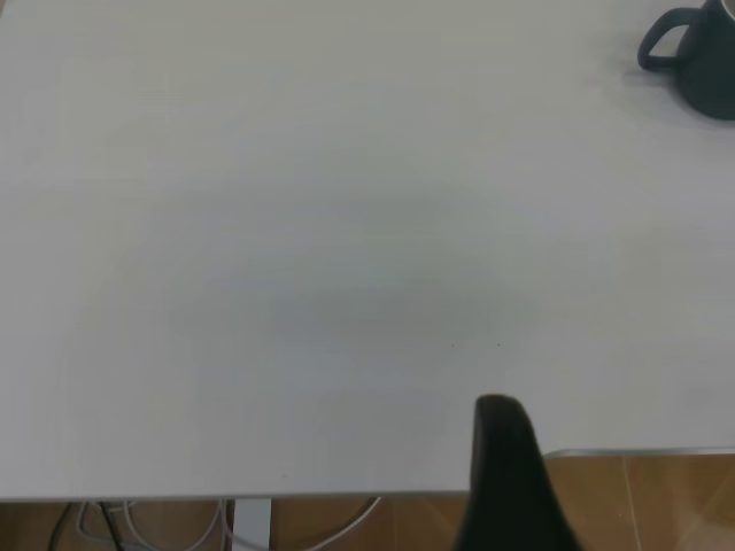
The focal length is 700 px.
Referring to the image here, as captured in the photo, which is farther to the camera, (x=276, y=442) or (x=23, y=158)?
(x=23, y=158)

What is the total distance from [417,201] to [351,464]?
0.208 m

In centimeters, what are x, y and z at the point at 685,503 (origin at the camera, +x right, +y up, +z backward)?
(23.3, -16.6, -53.6)

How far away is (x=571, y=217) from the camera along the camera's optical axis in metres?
0.539

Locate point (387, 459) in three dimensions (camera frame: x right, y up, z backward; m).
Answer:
(0.008, -0.114, -0.456)

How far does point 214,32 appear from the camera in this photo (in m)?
0.625

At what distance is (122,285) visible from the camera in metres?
0.513

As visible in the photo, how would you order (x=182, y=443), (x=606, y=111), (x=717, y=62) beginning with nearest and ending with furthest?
1. (x=182, y=443)
2. (x=717, y=62)
3. (x=606, y=111)

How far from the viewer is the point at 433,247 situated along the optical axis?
0.527m

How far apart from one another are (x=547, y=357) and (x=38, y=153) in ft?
1.392

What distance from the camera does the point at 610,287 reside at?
512mm

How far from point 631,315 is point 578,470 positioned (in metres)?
0.129

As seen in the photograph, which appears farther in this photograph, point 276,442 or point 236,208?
point 236,208

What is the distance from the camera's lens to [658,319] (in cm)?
50.0

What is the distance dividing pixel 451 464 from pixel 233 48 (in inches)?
15.73

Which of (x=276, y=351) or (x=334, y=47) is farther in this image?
(x=334, y=47)

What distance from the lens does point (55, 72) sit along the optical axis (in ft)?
1.983

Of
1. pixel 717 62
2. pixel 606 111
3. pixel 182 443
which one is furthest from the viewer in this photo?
pixel 606 111

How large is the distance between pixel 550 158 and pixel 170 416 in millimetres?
347

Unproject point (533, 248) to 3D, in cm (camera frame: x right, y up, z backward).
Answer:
(11.8, 2.6, -52.6)

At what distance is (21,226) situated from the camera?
0.536 m

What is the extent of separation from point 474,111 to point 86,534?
0.454m

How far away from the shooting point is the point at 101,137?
574 millimetres
